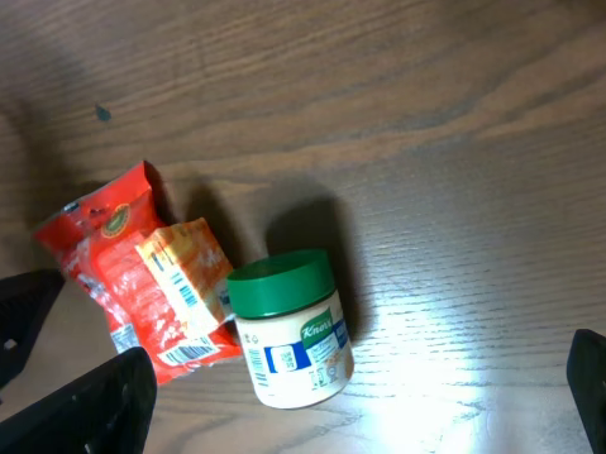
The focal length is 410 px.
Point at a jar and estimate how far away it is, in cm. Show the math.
Position in the image: (282, 291)
Endpoints: (242, 343), (342, 317)
Size in the image = √((342 − 242)² + (343 − 317)²) = 103 px
Physical size ≈ 6.1 cm
Distance from the camera = focal length × physical size ÷ size in the image = 410 × 6.1 ÷ 103 = 24.3 cm
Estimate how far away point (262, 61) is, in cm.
27.1
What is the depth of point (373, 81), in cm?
25.3
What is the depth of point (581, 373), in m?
0.090
